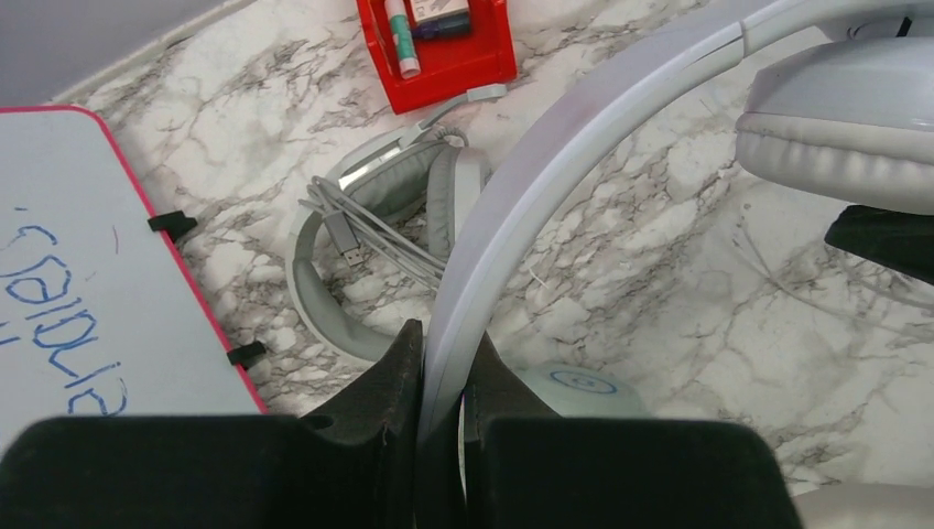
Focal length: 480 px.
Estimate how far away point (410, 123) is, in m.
0.471
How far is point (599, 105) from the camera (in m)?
0.087
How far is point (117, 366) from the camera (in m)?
0.381
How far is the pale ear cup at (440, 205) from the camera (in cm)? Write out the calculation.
Physical span: about 8.4 cm
Edge pixels: (438, 257), (444, 150)
Span in the image = sqrt((444 - 438)^2 + (257 - 150)^2) = 107 px
Depth = focal length * physical span / span in the image = 480 * 8.4 / 107 = 37.7 cm
